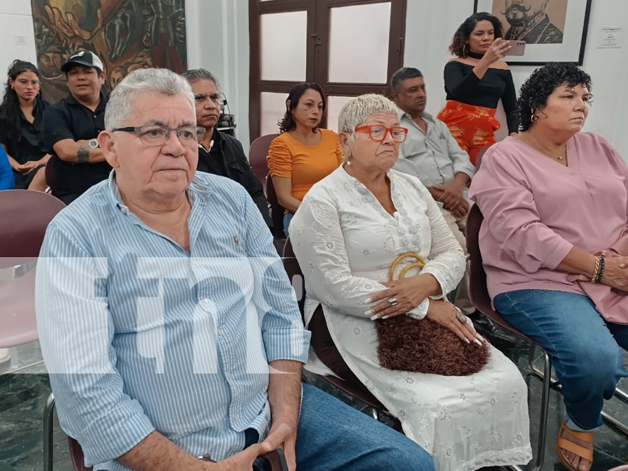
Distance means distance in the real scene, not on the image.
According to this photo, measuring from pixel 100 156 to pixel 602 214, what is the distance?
7.49 ft

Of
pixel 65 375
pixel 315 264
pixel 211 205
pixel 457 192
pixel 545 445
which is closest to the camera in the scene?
pixel 65 375

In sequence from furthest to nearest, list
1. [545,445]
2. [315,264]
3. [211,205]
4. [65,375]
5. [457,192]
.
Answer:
1. [457,192]
2. [545,445]
3. [315,264]
4. [211,205]
5. [65,375]

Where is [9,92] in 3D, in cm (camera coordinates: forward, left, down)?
(399, 231, -109)

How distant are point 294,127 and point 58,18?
2888 mm

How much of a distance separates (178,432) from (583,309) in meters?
1.42

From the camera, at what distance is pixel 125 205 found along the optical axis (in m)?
1.27

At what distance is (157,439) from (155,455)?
0.03 metres

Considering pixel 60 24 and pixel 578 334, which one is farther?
pixel 60 24

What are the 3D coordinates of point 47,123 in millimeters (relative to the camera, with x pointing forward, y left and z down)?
(2706, 1371, -576)

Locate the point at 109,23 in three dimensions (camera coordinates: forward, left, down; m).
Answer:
(5.11, 1.99, -2.06)

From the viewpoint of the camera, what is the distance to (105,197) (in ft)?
4.11

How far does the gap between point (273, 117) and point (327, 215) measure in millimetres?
4394

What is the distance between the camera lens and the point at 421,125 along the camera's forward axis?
119 inches

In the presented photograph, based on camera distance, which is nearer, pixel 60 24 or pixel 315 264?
pixel 315 264

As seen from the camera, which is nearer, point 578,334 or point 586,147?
point 578,334

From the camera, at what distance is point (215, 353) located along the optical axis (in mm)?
1239

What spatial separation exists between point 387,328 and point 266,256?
1.56 ft

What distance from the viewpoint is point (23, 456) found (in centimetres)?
195

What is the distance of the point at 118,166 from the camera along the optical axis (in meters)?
1.27

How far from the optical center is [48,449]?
1.40m

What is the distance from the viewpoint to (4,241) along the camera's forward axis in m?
1.98

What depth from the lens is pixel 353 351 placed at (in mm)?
1673
